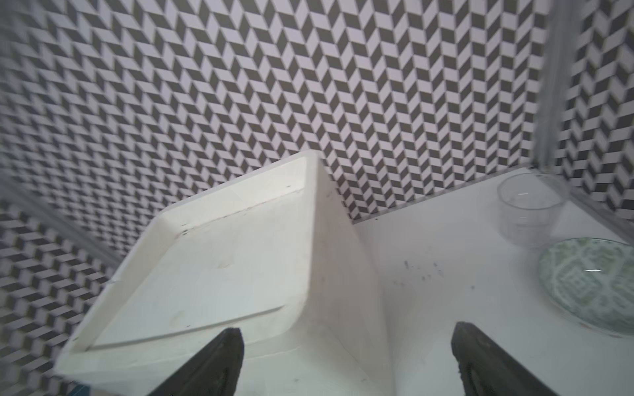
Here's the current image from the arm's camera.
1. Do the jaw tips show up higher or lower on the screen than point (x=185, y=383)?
higher
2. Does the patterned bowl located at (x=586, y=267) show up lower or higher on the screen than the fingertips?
higher
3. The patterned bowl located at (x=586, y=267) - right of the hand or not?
yes
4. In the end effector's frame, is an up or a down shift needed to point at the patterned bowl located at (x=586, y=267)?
down
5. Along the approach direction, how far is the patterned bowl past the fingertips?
approx. 16.2 cm
